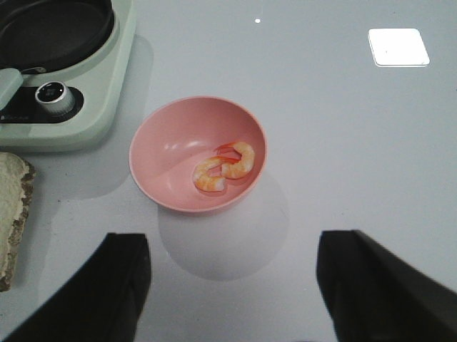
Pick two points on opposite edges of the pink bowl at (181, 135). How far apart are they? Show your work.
Physical span ~ 13.1 cm
Edges: (129, 154), (265, 154)
Apparent span = 265 - 129 = 136 px
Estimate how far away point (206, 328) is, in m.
0.310
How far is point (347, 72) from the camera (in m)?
0.464
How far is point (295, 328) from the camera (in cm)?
30.7
